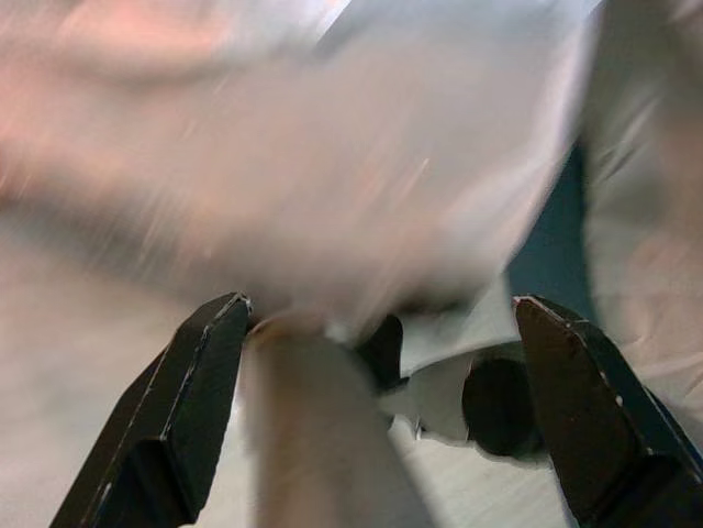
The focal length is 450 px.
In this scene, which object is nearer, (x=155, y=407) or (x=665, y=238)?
(x=155, y=407)

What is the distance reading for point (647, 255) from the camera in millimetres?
469

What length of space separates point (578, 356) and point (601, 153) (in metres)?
0.48

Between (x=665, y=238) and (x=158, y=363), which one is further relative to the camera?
(x=665, y=238)

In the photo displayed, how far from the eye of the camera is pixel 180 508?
0.07 meters

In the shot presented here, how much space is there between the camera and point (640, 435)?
0.07m

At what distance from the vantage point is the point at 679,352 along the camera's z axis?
470 mm

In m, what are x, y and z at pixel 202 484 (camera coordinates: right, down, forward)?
(-0.027, 0.039, 0.079)

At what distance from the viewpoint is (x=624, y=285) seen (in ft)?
1.65

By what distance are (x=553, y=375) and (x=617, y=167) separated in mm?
462

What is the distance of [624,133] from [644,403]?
464mm

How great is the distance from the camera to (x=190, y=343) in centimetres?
8.2

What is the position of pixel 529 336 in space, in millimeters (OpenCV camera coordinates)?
(41, 17, 105)

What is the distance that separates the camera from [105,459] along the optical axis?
0.211 ft

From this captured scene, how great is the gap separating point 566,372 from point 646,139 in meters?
0.44

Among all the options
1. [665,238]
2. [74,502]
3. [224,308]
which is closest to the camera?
[74,502]

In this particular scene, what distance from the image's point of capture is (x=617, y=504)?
0.07 meters

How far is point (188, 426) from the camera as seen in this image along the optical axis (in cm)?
7.4

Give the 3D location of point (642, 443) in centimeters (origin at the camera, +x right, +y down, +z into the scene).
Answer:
(4.3, 2.7, 6.7)

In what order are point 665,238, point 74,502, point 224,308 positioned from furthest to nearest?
1. point 665,238
2. point 224,308
3. point 74,502

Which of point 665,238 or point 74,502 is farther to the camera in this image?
point 665,238
